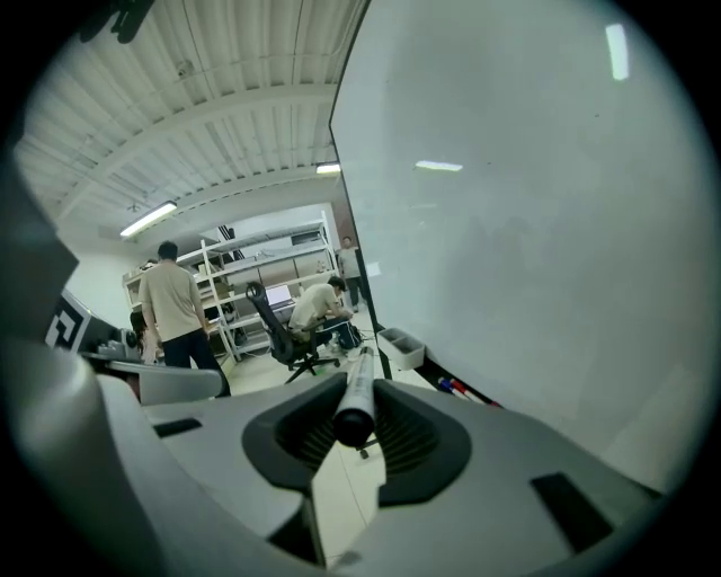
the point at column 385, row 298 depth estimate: 56 centimetres
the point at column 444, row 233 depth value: 25 centimetres
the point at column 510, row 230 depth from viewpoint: 15 centimetres
